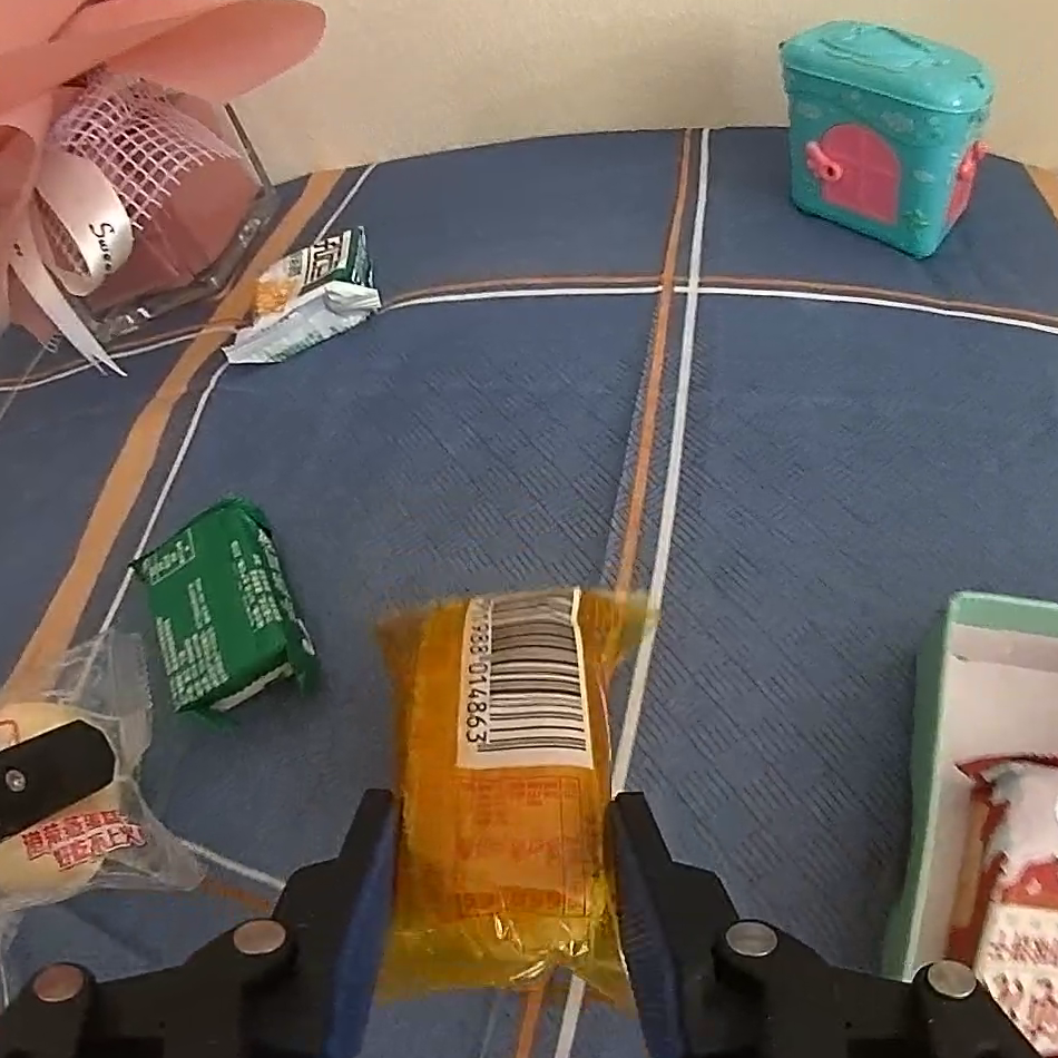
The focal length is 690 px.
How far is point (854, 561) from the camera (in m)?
0.17
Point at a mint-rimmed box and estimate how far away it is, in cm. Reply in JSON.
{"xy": [1040, 624], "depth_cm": 12.6}
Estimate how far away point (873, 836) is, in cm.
14.3
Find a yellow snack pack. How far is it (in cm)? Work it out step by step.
Location: (506, 791)
Edges: (396, 790), (611, 793)
Span in the image = sqrt((611 - 396)^2 + (793 - 790)^2) = 215 px
True span ≈ 3.9 cm
Depth = focal length * true span / span in the image = 690 * 3.9 / 215 = 12.5 cm
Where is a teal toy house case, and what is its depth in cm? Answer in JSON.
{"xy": [884, 134], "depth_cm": 17.6}
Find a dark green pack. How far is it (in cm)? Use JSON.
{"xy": [227, 613], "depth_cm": 19.1}
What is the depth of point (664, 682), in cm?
17.4
